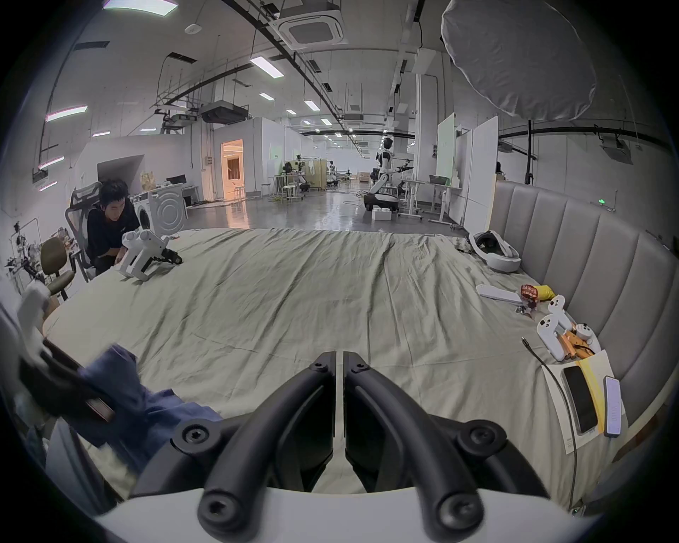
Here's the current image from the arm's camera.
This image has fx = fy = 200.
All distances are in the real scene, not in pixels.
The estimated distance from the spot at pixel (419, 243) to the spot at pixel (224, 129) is 811.2 centimeters.
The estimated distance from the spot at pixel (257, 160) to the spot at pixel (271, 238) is 665.0 centimeters.
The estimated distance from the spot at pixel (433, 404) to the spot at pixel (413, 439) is 26.7 centimeters.
